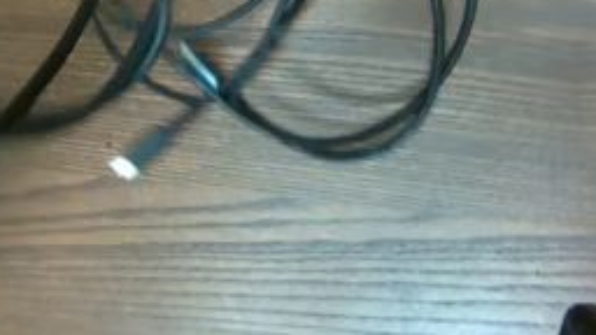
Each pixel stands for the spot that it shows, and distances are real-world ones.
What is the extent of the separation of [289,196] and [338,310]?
68 millimetres

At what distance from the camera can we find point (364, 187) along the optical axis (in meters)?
0.400

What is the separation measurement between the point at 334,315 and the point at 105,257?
13.5 cm

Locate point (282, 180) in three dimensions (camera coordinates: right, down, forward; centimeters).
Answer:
(-0.9, 0.6, 40.8)

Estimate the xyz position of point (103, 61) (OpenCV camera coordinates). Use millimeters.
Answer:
(-107, -58, 405)

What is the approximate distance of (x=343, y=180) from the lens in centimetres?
40.1

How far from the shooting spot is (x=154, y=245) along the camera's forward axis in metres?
0.436

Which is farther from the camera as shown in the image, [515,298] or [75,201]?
[75,201]

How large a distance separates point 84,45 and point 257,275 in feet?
0.522

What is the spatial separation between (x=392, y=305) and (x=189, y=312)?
114mm

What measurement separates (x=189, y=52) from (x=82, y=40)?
0.063 metres

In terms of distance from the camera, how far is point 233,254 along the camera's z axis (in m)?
0.428

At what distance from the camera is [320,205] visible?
0.408m

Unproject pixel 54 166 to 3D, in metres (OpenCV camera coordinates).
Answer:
(-0.142, 0.000, 0.432)

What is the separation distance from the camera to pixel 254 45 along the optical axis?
15.19 inches

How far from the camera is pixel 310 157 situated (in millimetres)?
400

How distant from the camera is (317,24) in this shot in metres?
0.377

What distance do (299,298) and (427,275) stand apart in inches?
2.75

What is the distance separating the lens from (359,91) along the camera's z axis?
0.384m
